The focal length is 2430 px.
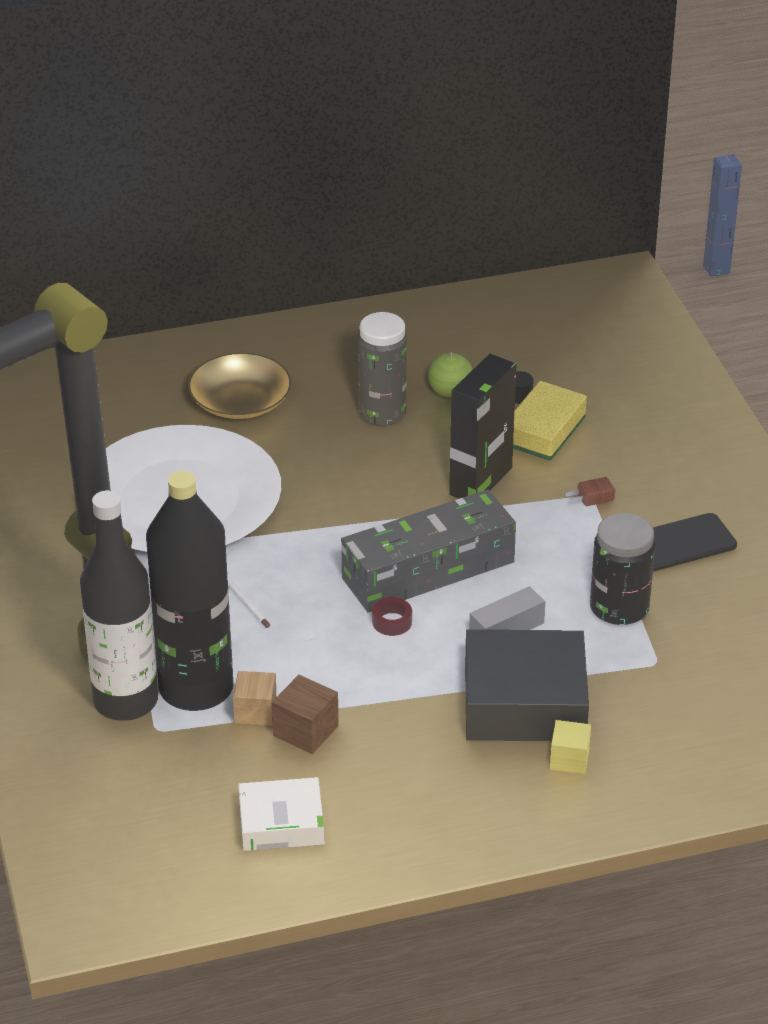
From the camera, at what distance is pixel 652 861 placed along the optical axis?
8.764ft

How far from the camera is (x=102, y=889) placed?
2611 millimetres

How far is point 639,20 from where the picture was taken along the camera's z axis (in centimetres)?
328.8

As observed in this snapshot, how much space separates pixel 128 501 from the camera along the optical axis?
122.07 inches

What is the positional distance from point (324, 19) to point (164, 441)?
586mm

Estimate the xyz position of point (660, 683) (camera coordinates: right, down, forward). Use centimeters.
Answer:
(32.4, 20.1, 285.2)

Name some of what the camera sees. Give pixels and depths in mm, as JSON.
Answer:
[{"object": "bowl", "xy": [239, 385], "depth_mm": 3288}, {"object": "sponge", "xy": [547, 419], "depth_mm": 3178}]

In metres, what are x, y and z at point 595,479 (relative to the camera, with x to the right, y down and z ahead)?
(0.270, -0.042, 3.107)

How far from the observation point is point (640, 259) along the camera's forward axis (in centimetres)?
352.5

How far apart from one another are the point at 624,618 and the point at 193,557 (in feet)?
1.838

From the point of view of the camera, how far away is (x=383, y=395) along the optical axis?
10.455ft

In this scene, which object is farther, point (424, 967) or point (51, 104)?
point (424, 967)

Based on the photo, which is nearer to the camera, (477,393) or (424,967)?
(477,393)

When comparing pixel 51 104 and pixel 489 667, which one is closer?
pixel 489 667

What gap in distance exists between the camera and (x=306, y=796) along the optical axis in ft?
8.771

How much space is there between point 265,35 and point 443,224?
0.415m

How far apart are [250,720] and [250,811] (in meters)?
0.164

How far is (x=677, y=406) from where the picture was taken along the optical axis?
10.689ft
